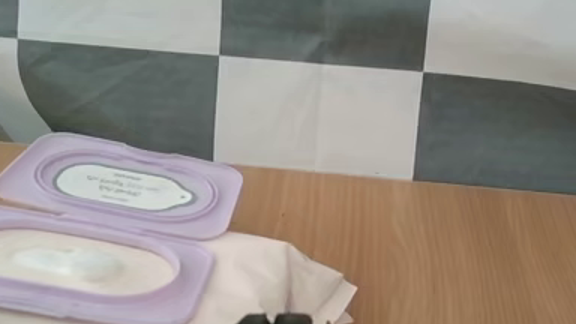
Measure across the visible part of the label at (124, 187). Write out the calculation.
True size ≈ 6.6 cm
Edge pixels: (59, 175), (191, 201)
Size in the image = sqrt((191 - 59)^2 + (201 - 175)^2) = 135 px
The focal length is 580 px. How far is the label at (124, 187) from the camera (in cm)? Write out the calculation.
Distance from the camera = focal length * true size / size in the image = 580 * 6.6 / 135 = 28.4 cm
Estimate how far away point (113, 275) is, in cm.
22.5
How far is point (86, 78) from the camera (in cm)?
45.2
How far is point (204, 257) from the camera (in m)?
0.251
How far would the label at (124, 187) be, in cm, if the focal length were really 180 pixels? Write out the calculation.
Distance from the camera = focal length * true size / size in the image = 180 * 6.6 / 135 = 8.8 cm
